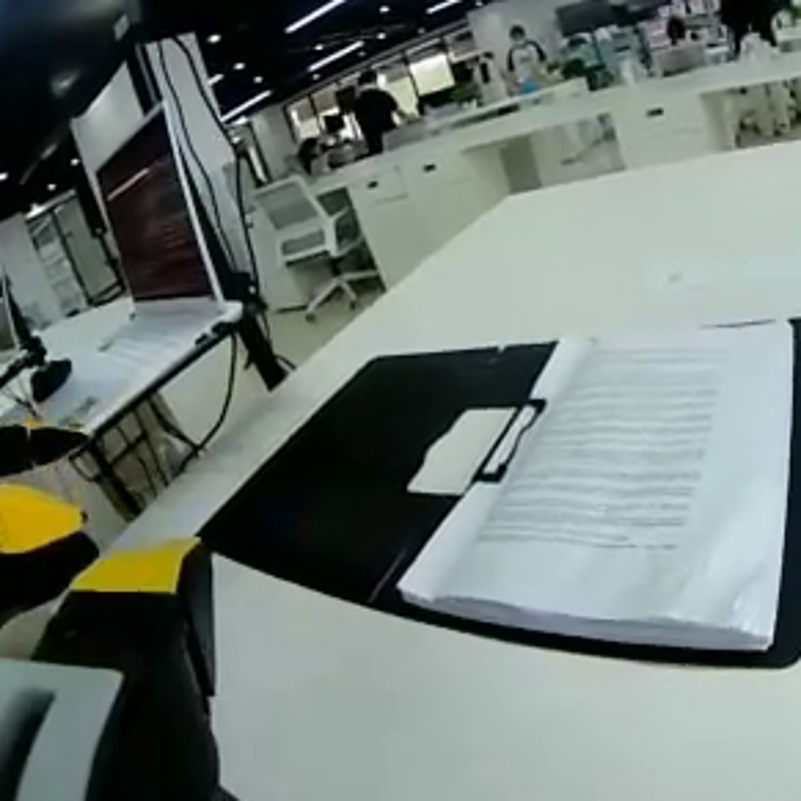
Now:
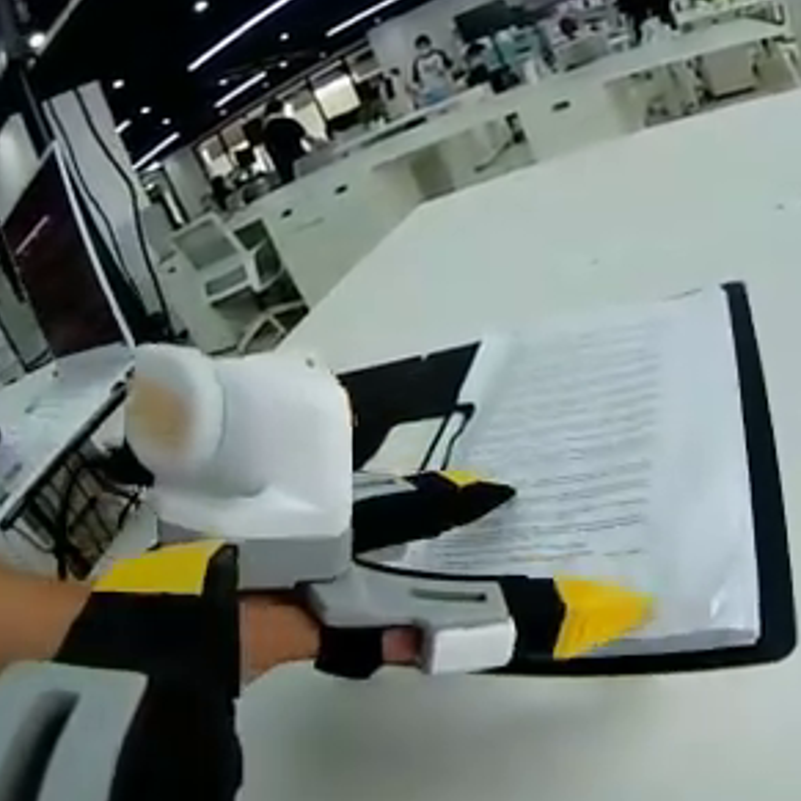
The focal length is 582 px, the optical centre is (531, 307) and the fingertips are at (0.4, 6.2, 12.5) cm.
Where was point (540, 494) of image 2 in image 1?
[593, 487]
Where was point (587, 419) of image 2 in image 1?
[646, 427]
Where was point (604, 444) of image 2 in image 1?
[658, 451]
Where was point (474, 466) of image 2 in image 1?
[538, 456]
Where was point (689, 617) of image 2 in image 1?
[712, 616]
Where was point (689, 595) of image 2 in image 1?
[715, 596]
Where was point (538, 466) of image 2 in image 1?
[594, 463]
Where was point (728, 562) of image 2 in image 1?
[755, 572]
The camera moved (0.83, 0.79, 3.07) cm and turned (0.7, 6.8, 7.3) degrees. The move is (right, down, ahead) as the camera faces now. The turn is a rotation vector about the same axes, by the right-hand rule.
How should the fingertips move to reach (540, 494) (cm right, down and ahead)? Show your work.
In image 1: (593, 487)
Lens distortion: too large to triangulate
Depth by eye ≈ 31.8 cm
Right of the camera ≈ 0.5 cm
Down from the camera ≈ 10.6 cm
From the fingertips = (right, down, depth) − fingertips = (0.5, 10.6, 31.8) − (0.4, 6.2, 12.5) = (0.1, 4.4, 19.3) cm
Between the fingers? no
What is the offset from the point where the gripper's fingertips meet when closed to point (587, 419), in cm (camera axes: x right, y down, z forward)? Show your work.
In image 1: (646, 427)
Lens distortion: small
Without the rotation = (646, 427) rotated by (-0.7, -6.8, -7.3) degrees = (590, 421)
Shift in x = 590 − 587 = 3 px, too small to triangulate
Depth by eye ≈ 36.2 cm
Right of the camera ≈ 3.6 cm
Down from the camera ≈ 7.1 cm
From the fingertips = (right, down, depth) − fingertips = (3.6, 7.1, 36.2) − (0.4, 6.2, 12.5) = (3.2, 0.9, 23.7) cm
Between the fingers? no
